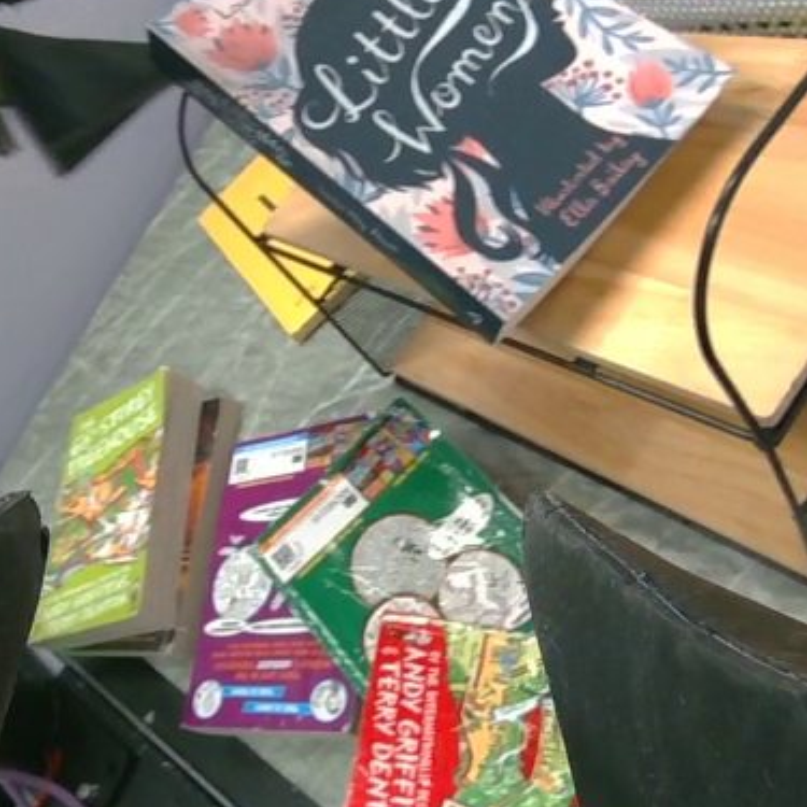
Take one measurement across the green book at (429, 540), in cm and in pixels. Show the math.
Actual span ≈ 12.6 cm
Opposite edges: (325, 645), (488, 483)
Span in the image = √((488 − 325)² + (645 − 483)²) = 230 px
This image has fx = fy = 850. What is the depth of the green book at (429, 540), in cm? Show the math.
Distance from the camera = focal length × actual span / span in the image = 850 × 12.6 / 230 = 46.6 cm
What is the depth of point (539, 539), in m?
0.138
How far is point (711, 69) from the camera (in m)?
0.305
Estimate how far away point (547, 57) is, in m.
0.329
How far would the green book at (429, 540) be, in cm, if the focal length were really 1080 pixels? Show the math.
Distance from the camera = focal length × actual span / span in the image = 1080 × 12.6 / 230 = 59.2 cm
